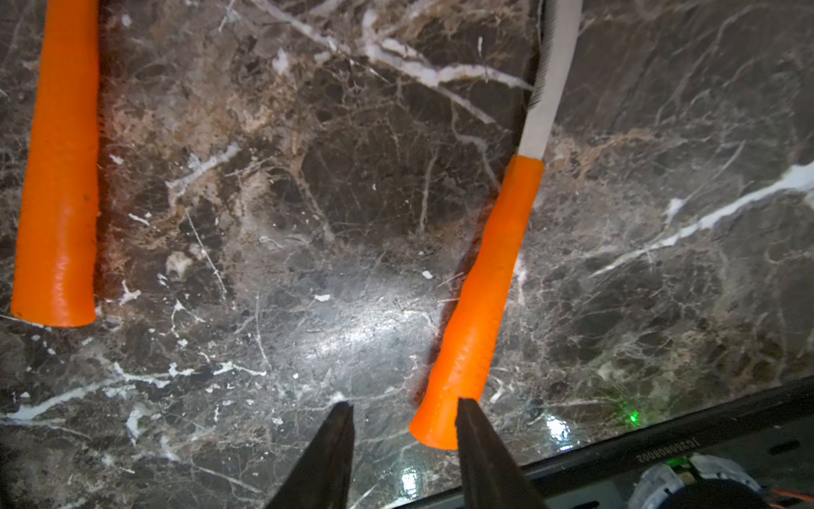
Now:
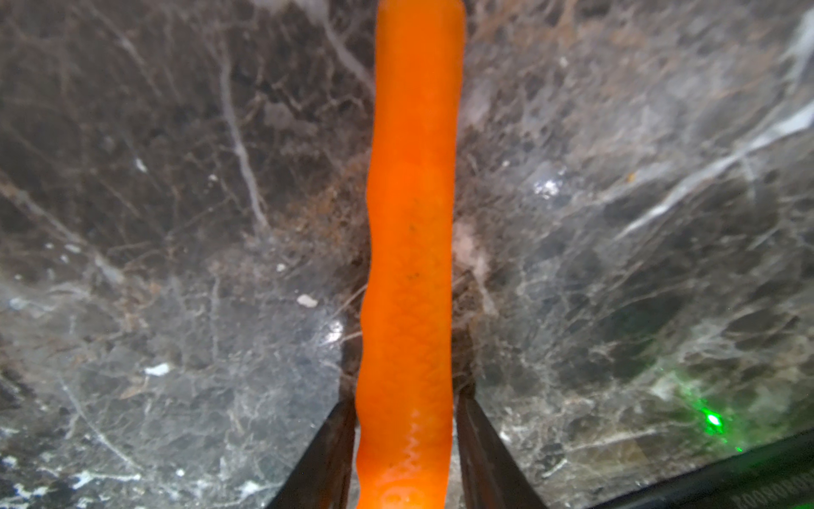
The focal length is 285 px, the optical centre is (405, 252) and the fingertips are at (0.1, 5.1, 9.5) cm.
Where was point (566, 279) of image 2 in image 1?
[562, 293]
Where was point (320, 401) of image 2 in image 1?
[410, 339]
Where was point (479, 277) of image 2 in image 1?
[520, 282]
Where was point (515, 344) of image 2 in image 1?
[530, 325]
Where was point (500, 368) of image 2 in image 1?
[518, 339]
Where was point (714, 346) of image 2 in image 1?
[631, 349]
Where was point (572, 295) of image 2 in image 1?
[564, 302]
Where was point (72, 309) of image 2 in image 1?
[293, 249]
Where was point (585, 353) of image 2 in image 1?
[565, 339]
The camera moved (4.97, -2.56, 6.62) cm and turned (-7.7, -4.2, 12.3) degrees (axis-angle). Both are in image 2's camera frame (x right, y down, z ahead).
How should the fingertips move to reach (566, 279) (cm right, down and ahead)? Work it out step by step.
In image 1: (562, 293)
Lens distortion: small
Without the rotation = (562, 293) rotated by (7.7, 4.2, -12.3) degrees = (591, 218)
Disparity in y = 218 − 279 = -61 px
Pixels from centre = 218 − 252 = -34 px
Depth = (focal length × move down − pixels from centre × move ahead) ÷ disparity = (285 × (-2.56) − (-34) × 6.62) ÷ (-61) = (-729.6 − (-225.08)) ÷ (-61) = -504.52 ÷ (-61) = 8.3 cm
Right of the camera = (x − centre x) × depth ÷ focal length = (566 − 405) × 8.3 ÷ 285 = 4.7 cm
Down from the camera = (y − centre y) × depth ÷ focal length = (279 − 252) × 8.3 ÷ 285 = 0.8 cm
Offset = (right, down, depth) − fingertips = (4.7, 0.8, 8.3) − (0.1, 5.1, 9.5) = (4.6, -4.3, -1.2) cm
Would the fingertips close on that exact spot? no
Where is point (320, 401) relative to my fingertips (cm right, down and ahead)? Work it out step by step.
In image 1: (410, 339)
Lens distortion: small
Without the rotation = (410, 339) rotated by (7.7, 4.2, -12.3) degrees = (444, 294)
Disparity in x = 444 − 320 = 124 px
Pixels from centre = 444 − 405 = 39 px
Depth = (focal length × move right − pixels from centre × move ahead) ÷ disparity = (285 × 4.97 − 39 × 6.62) ÷ 124 = (1416.45 − 258.18) ÷ 124 = 1158.27 ÷ 124 = 9.3 cm
Right of the camera ≈ -2.8 cm
Down from the camera ≈ 4.5 cm
Offset = (right, down, depth) − fingertips = (-2.8, 4.5, 9.3) − (0.1, 5.1, 9.5) = (-2.9, -0.6, -0.2) cm
Would the fingertips close on that exact spot? maybe
